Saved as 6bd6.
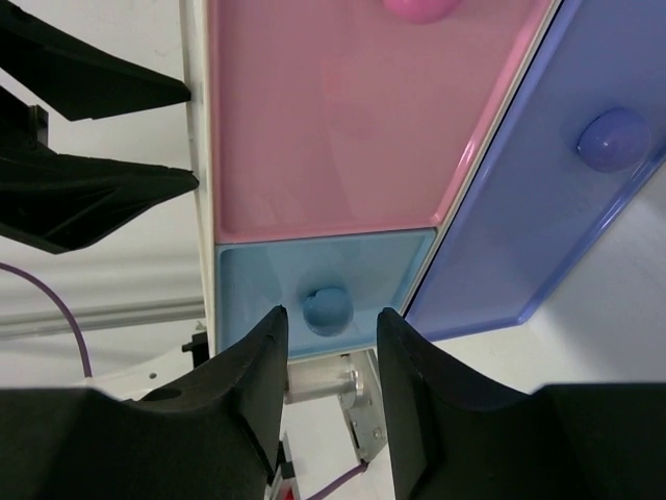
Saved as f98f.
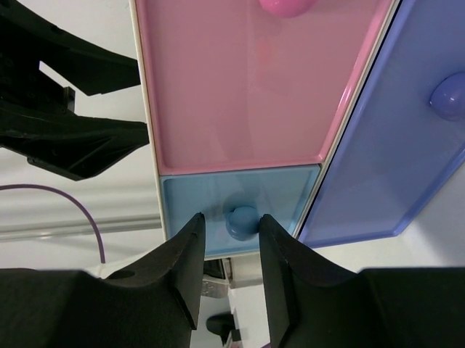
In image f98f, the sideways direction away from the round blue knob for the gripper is left.
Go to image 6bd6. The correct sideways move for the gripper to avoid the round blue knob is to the left.
